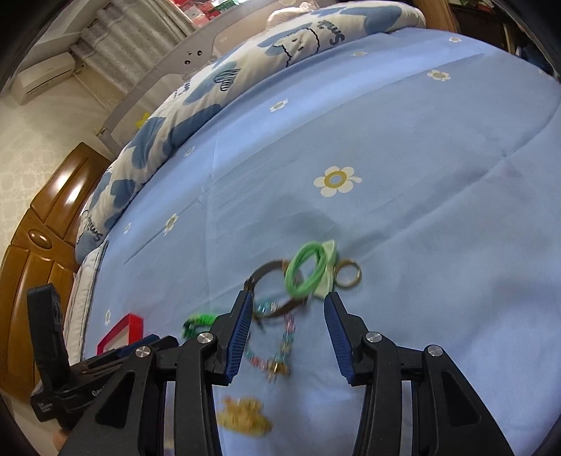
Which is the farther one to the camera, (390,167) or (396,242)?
(390,167)

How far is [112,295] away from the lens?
420 millimetres

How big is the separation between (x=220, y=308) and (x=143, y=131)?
82.7 cm

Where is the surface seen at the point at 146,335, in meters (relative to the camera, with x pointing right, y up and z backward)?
(-0.215, -0.166, -0.264)

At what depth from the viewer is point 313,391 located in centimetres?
12.2

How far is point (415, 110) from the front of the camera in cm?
22.0

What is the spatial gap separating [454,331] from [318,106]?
38.1 centimetres

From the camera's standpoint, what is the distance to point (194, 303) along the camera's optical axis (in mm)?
239

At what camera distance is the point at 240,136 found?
43.5cm

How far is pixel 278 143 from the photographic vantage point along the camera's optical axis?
0.331 metres

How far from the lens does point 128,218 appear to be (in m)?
0.652

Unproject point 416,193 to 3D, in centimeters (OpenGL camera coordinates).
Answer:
(12.1, 3.3, -16.5)

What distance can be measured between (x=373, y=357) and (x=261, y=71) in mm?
750

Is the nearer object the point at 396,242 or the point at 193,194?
the point at 396,242

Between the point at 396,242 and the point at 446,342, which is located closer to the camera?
the point at 446,342

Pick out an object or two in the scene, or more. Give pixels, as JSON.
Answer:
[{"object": "gold ring", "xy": [347, 273]}]

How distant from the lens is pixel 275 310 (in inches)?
6.89

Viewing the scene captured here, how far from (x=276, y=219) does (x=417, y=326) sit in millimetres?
175
